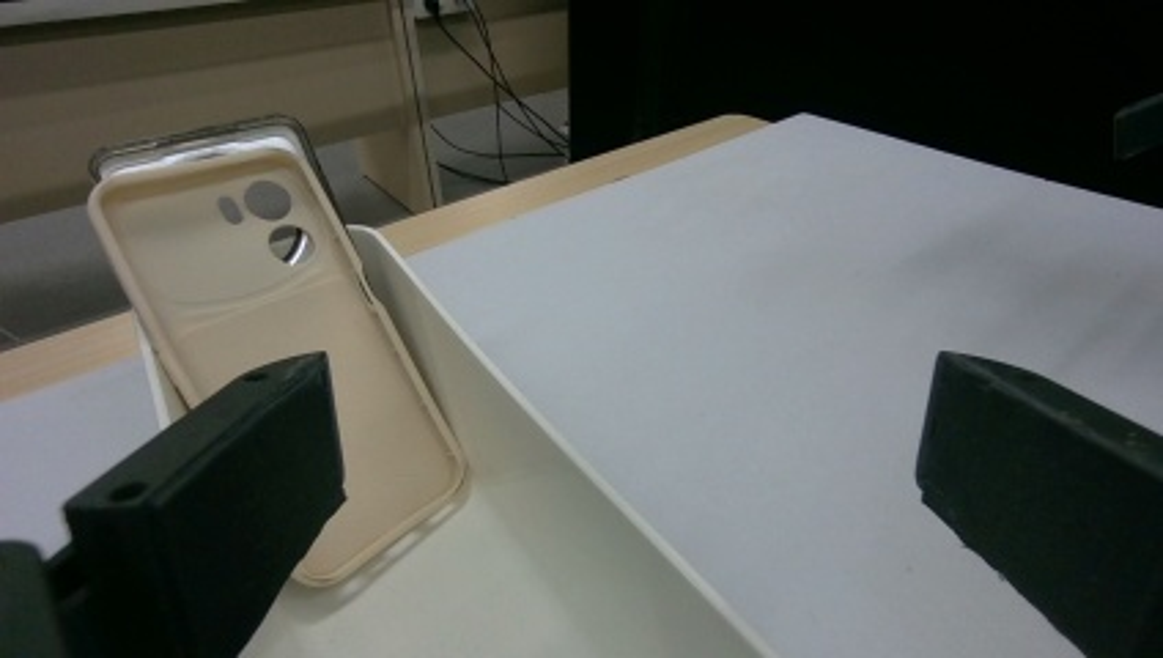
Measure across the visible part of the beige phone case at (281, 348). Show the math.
Real size ≈ 8.1 cm
Edges: (183, 400), (375, 299)
Size in the image = √((375 - 183)² + (400 - 299)²) = 217 px
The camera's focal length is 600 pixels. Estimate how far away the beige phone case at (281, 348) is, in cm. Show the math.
Depth = focal length · real size / size in the image = 600 · 8.1 / 217 = 22.4 cm
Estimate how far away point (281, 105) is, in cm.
149.2
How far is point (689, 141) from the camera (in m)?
0.671
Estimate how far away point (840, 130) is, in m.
0.634
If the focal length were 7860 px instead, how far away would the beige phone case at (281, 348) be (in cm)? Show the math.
Depth = focal length · real size / size in the image = 7860 · 8.1 / 217 = 293.4 cm
